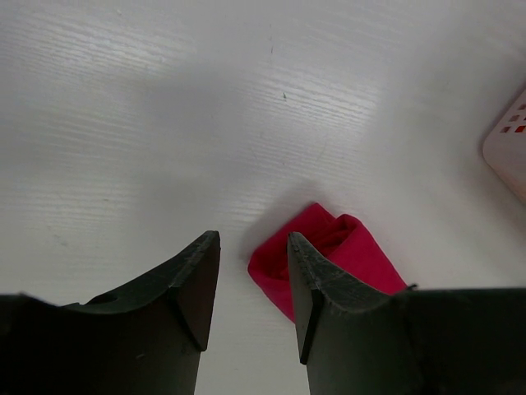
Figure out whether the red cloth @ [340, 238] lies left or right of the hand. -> right
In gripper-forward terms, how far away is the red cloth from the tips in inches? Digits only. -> 1.3
